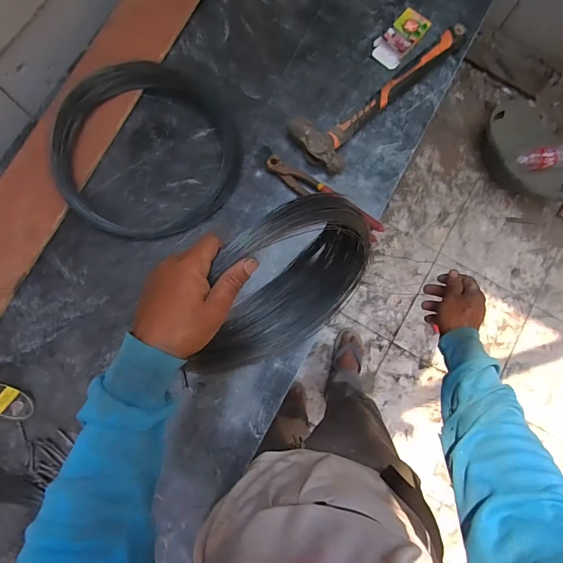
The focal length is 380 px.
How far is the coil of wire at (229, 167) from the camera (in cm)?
62.0
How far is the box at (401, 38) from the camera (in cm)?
68.4
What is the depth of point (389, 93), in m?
0.639
